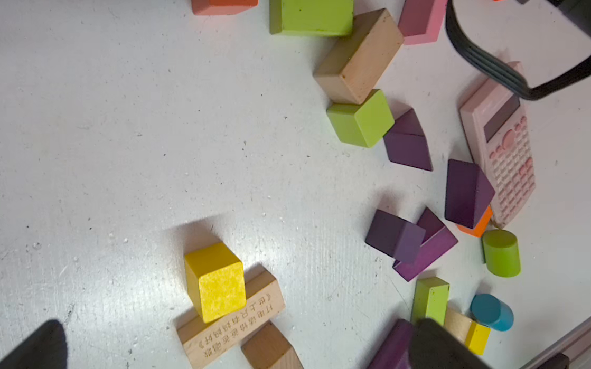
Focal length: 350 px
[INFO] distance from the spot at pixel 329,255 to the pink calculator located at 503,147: 213 mm.
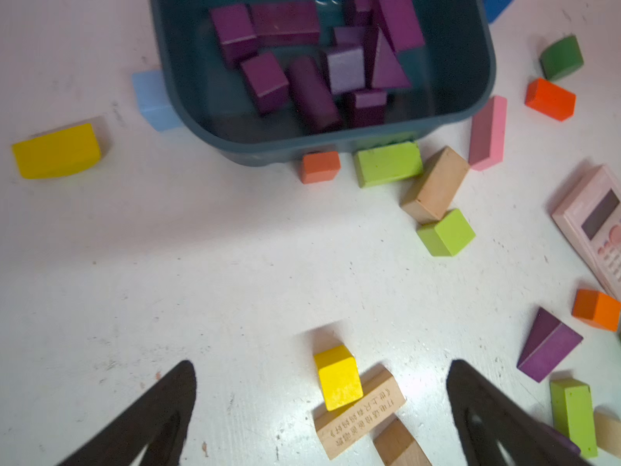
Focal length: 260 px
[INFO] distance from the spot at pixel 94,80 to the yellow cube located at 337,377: 293 mm.
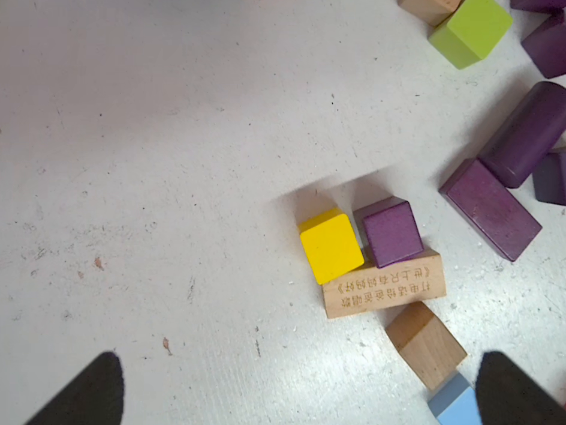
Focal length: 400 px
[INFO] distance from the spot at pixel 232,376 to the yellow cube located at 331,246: 104 mm.
